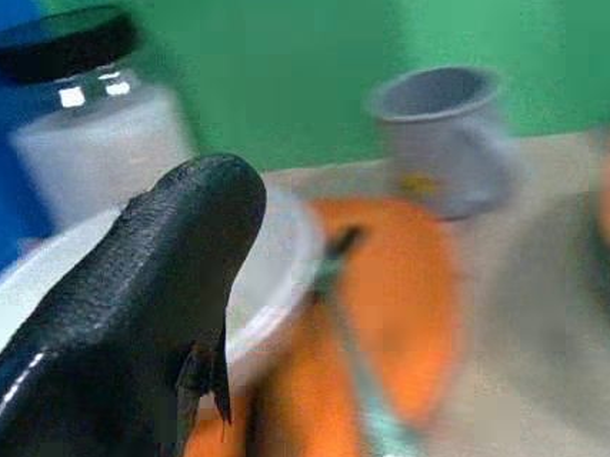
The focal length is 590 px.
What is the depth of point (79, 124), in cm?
38.3
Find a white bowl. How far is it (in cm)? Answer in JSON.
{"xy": [257, 327], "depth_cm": 22.6}
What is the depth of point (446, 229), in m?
0.369
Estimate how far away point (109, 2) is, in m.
0.439
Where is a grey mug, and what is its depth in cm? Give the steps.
Position in the image: (437, 116)
Opposite edges: (391, 154), (506, 130)
Apparent span = √((506 − 391)² + (154 − 130)²) = 117 px
Actual span ≈ 7.2 cm
Distance = focal length × actual span / apparent span = 590 × 7.2 / 117 = 36.3 cm
